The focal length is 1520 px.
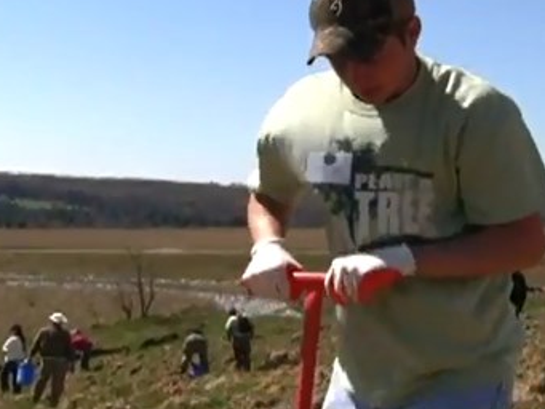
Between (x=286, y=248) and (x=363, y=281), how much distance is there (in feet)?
0.95

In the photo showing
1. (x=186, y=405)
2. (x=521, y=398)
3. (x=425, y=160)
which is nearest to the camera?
(x=425, y=160)

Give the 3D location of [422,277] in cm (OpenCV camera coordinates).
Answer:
(24, 11, 239)

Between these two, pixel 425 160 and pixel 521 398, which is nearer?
pixel 425 160

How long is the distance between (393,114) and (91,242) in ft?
165

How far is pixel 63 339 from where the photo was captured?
600 inches

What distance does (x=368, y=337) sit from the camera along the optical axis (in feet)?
8.06

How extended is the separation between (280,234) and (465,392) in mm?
441

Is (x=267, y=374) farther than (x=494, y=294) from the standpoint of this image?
Yes

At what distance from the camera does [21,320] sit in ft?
98.2

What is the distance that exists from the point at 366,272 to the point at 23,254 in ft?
157

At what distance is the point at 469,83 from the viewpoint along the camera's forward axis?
7.79 feet

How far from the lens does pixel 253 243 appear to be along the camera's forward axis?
2616 mm

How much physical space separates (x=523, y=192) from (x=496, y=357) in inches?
10.8

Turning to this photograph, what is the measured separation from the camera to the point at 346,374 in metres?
2.53

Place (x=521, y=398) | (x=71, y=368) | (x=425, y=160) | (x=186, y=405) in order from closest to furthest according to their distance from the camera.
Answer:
(x=425, y=160)
(x=521, y=398)
(x=186, y=405)
(x=71, y=368)

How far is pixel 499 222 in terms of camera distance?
237 centimetres

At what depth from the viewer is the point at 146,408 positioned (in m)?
13.2

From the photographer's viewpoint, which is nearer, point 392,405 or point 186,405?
point 392,405

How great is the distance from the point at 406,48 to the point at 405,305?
41cm

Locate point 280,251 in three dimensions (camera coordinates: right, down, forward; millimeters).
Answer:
(13, 78, 2509)

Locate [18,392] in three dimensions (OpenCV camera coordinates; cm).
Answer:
(-274, 203, 1660)

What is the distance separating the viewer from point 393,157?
2359 millimetres
